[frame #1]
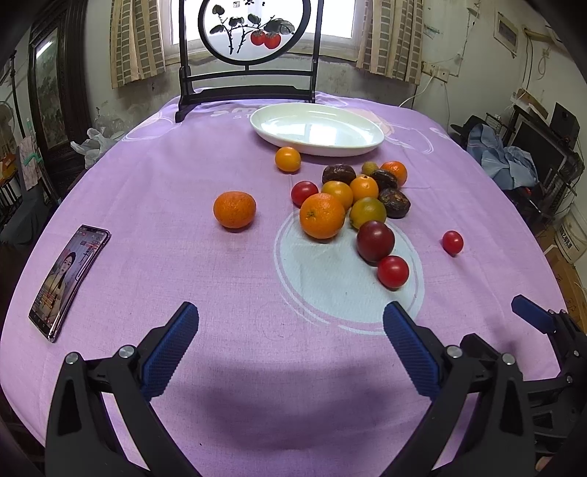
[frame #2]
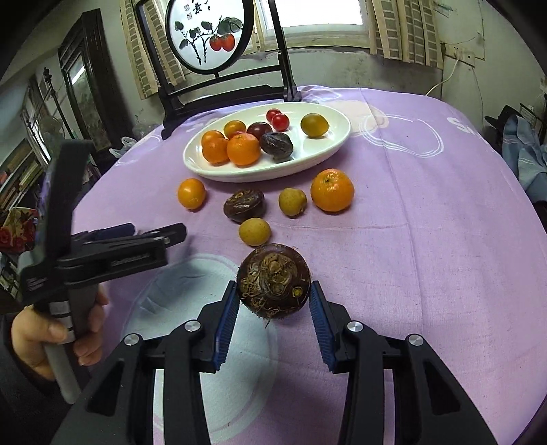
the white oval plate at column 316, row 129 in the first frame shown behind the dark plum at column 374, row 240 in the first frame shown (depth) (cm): 22
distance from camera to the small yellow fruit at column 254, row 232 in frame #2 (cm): 18
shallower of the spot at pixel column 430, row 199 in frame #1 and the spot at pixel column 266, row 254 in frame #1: spot at pixel column 266, row 254 in frame #1
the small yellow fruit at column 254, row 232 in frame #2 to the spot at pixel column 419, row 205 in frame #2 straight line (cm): 17
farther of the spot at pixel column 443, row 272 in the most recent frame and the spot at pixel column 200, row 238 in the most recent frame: spot at pixel column 200, row 238 in the most recent frame
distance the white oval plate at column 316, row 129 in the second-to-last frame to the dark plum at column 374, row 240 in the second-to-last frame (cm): 32
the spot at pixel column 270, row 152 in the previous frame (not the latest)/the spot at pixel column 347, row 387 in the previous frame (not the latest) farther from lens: spot at pixel column 270, row 152 in the previous frame (not the latest)
